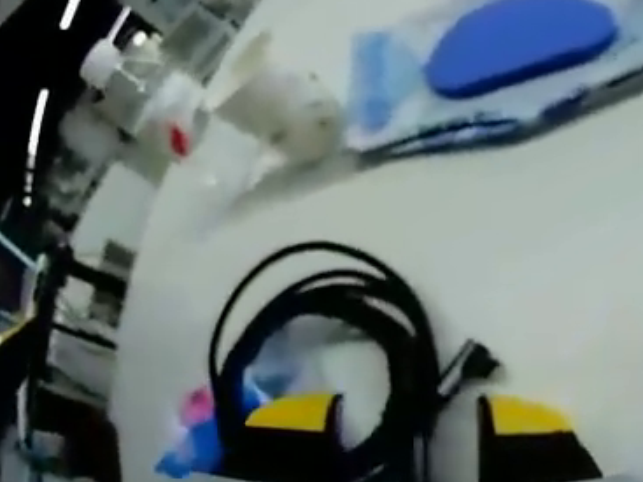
The point at (342, 102) or the pouch at (526, 42): which one is nearer the camera?
a: the pouch at (526, 42)
b: the point at (342, 102)
Answer: a
How far is the point at (489, 41) from me, looking through this camera?
a: 163mm
b: 74mm
Answer: a
Range to the point at (190, 183)?
a: 235mm
b: 452mm
Answer: b
Could you work out the distance between the pouch at (526, 42) and the point at (377, 393)?
a: 183mm
b: 661mm
c: 348mm
Answer: a
Identify whichever of the point at (134, 205) and the point at (531, 55) lies farther from the camera.
a: the point at (134, 205)
b: the point at (531, 55)
Answer: a
I'm checking: the point at (377, 393) further than 79mm from the camera?
a: Yes
b: No
Answer: a
Estimate how far from the lens the point at (556, 106) is.
a: 465mm
b: 302mm
c: 197mm
d: 128mm
Answer: d
